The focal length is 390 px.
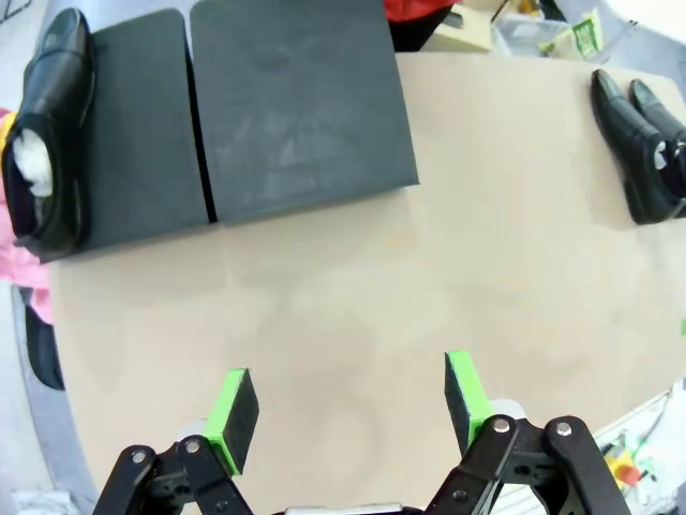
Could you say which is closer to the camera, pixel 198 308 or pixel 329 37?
pixel 329 37

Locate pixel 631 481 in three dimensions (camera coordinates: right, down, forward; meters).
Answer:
(0.533, 0.403, 0.494)

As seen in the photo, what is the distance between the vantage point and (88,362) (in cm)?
39.3

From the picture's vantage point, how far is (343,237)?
1.470 feet

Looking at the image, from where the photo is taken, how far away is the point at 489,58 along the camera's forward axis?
19.91 inches

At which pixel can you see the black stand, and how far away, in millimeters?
(300,98), 370 millimeters

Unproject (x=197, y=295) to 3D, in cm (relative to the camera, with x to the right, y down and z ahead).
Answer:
(-16.7, 3.6, 42.0)

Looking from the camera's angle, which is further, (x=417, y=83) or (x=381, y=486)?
(x=417, y=83)

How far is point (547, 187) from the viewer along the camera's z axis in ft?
1.609

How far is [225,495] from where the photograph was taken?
0.078m

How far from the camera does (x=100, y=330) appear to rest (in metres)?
0.400

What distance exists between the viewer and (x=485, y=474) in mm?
77

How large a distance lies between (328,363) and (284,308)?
79mm

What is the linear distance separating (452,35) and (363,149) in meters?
1.239

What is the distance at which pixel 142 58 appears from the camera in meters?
0.332

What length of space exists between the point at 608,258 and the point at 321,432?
1.560ft

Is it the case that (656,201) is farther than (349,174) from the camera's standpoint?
Yes

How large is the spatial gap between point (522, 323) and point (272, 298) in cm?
31.4
